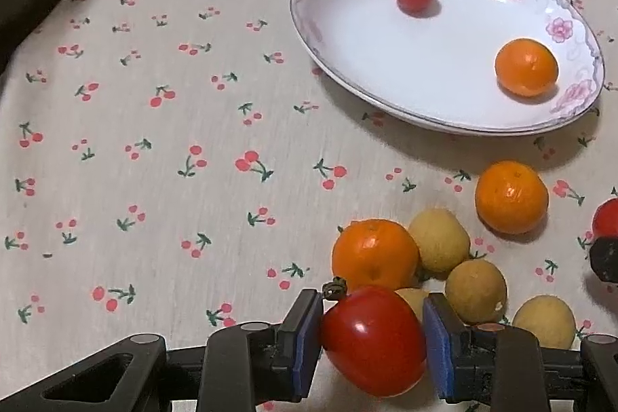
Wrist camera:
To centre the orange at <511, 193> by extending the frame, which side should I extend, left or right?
right
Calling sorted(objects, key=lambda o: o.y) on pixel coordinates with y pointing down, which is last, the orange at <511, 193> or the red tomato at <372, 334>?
the red tomato
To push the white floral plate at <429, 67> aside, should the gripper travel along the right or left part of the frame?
right
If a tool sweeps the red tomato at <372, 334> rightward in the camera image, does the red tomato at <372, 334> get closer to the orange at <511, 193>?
yes
